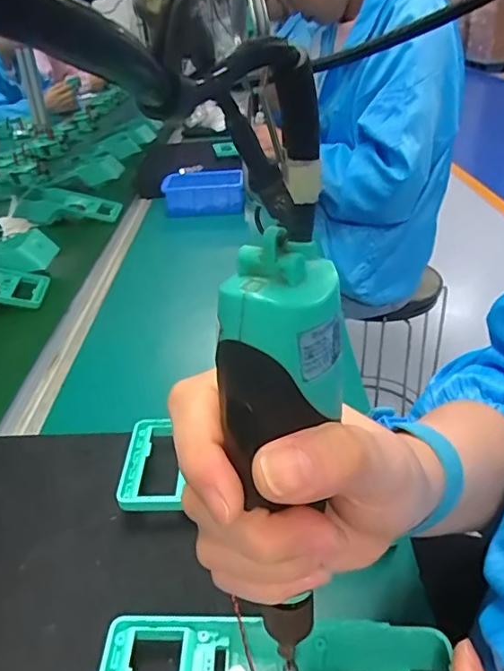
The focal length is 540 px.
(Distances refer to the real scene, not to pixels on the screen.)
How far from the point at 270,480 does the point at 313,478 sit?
0.045 feet

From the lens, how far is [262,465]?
0.152 meters

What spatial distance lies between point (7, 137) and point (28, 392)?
137.5 centimetres

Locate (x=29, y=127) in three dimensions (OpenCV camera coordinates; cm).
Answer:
(-70.2, -65.5, 164.9)

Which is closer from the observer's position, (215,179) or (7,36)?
(215,179)

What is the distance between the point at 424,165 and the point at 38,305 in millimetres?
688

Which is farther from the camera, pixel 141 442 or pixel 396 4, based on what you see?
pixel 396 4

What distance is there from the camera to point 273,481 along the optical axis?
151 mm

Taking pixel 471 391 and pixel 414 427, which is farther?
pixel 471 391

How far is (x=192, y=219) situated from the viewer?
93.0 cm

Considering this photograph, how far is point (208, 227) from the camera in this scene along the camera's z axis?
35.34 inches

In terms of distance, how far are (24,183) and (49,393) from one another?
0.801 meters

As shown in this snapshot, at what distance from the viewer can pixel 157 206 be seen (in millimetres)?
992

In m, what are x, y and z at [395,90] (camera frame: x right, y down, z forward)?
(0.236, -0.406, 0.894)

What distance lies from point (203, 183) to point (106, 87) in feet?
5.646

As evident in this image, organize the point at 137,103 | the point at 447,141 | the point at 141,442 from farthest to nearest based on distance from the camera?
the point at 137,103, the point at 447,141, the point at 141,442

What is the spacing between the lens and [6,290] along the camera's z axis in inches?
27.34

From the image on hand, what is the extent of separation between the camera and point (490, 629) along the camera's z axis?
0.247m

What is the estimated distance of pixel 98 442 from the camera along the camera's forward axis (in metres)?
0.422

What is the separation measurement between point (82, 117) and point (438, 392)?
1.757m

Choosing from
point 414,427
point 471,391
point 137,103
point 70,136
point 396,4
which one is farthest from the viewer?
point 137,103

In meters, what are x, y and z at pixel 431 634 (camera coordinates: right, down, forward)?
(0.090, 0.151, 0.276)

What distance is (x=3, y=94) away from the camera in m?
1.799
